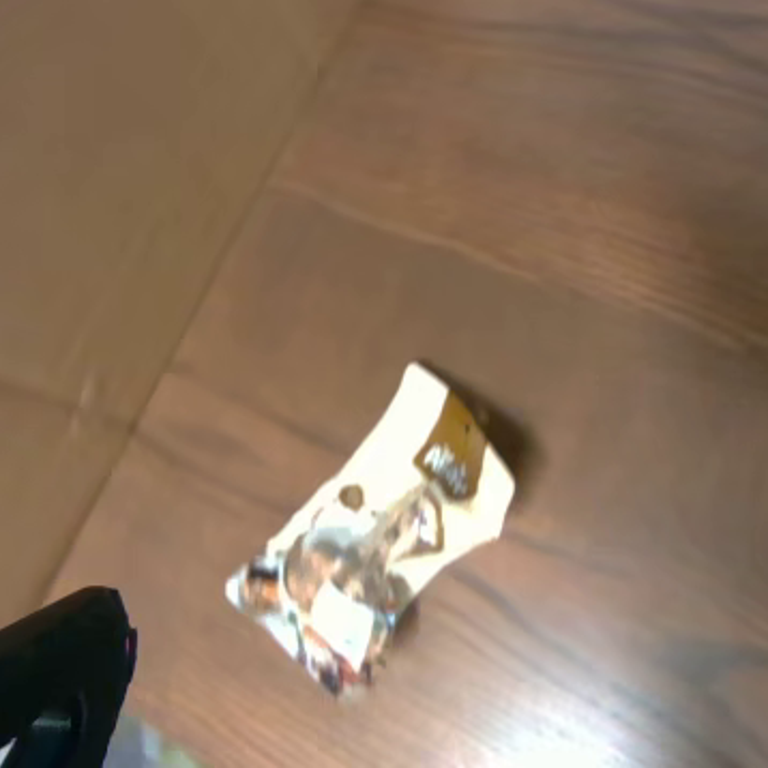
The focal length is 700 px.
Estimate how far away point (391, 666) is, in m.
0.510
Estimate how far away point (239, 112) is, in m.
0.611
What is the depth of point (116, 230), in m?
0.547
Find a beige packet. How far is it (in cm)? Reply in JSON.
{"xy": [415, 500], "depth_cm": 49.6}
